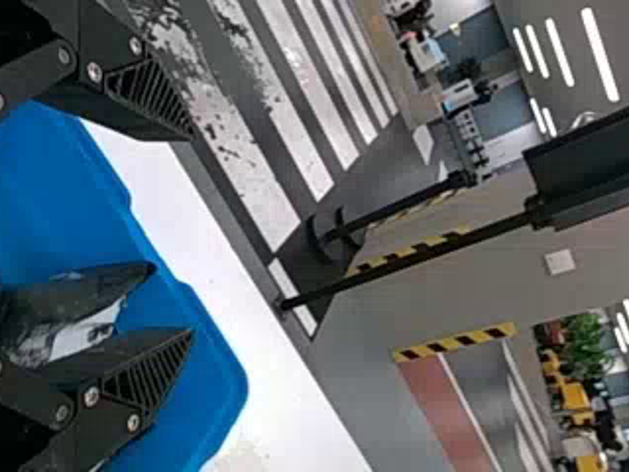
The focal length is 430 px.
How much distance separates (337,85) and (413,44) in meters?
5.690

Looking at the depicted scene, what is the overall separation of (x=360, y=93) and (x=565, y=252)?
3.144 m

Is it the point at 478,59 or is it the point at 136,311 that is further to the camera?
the point at 478,59

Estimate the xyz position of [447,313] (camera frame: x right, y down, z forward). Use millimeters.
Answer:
(811, 474, 2549)

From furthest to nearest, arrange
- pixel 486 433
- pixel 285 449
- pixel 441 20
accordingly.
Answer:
1. pixel 441 20
2. pixel 486 433
3. pixel 285 449

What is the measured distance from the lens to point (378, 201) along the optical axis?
3.855m

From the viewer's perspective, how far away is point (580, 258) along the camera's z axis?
86.09 inches

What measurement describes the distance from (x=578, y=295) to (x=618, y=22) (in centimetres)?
389.6

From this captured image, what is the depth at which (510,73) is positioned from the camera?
1106.0 centimetres

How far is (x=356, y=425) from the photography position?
2170mm

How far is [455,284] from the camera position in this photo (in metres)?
2.462

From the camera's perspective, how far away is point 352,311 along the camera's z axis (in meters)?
2.569

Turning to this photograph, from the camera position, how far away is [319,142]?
3107 millimetres

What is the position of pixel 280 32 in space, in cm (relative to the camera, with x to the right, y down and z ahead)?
(-25.4, -153.6, 320.9)

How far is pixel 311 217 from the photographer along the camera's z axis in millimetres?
2553

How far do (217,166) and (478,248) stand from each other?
1.465 metres

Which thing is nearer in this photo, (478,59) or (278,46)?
(278,46)

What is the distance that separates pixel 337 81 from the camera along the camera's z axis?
4.063 metres

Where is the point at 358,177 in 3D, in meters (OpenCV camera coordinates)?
(0.383, -0.496, 3.620)

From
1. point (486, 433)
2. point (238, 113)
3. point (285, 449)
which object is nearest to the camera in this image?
point (285, 449)

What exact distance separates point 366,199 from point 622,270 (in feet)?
6.351

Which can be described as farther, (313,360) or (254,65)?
(254,65)

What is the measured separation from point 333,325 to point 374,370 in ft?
1.536
